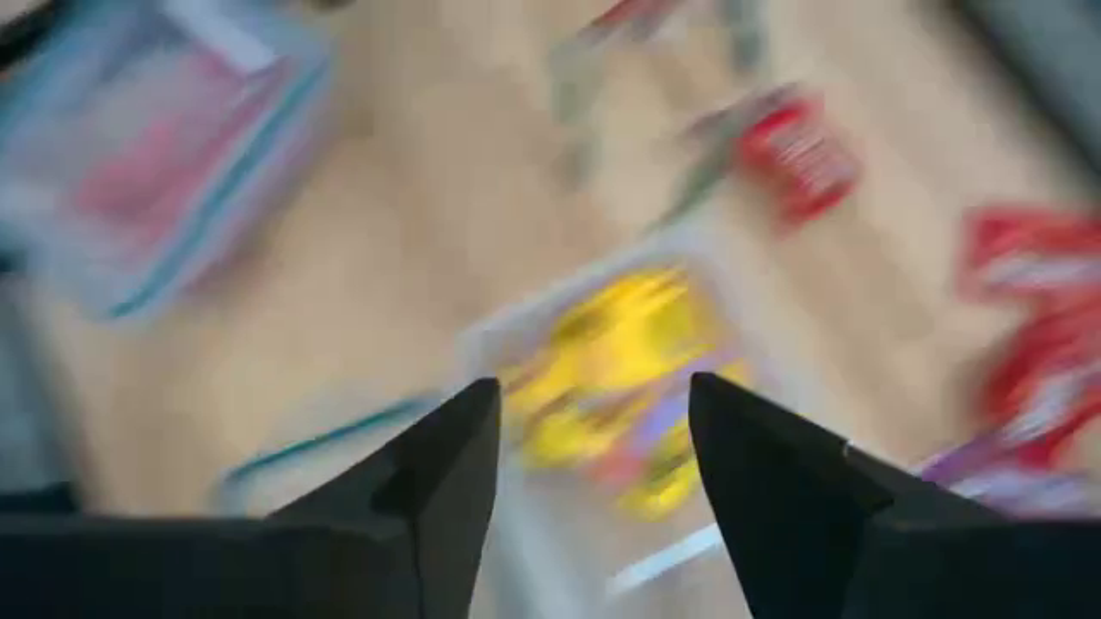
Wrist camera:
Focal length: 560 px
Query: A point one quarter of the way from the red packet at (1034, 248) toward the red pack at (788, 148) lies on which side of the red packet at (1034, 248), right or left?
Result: left
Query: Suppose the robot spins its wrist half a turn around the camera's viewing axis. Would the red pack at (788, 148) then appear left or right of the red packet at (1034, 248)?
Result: right
